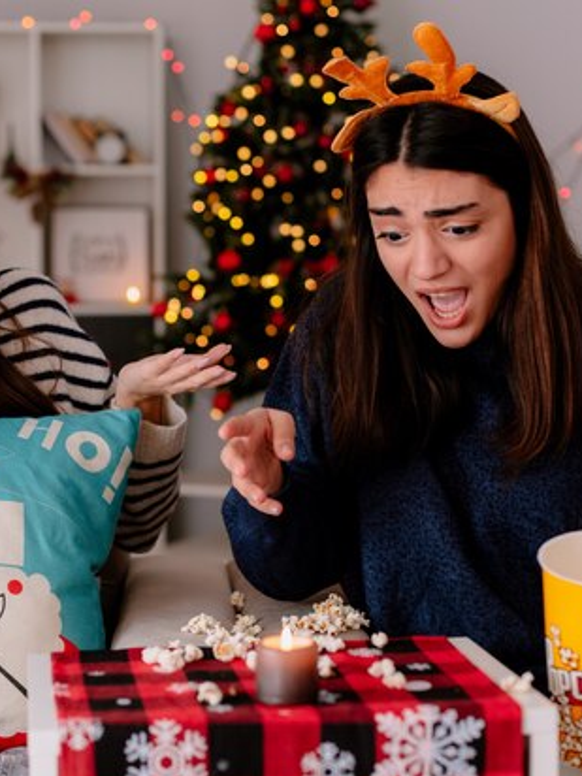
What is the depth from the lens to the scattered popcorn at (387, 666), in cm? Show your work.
Edges: (368, 669), (401, 673)
Physical size across the view ≈ 2.8 cm
Size in the image = sqrt((401 - 368)^2 + (673 - 669)^2) = 33 px
Focal length ≈ 1370 px
Depth = focal length * physical size / size in the image = 1370 * 2.8 / 33 = 116.2 cm
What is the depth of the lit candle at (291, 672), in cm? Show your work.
Edges: (286, 629), (286, 705)
Physical size across the view ≈ 5.9 cm
Size in the image = 705 - 629 = 76 px
Depth = focal length * physical size / size in the image = 1370 * 5.9 / 76 = 106.4 cm
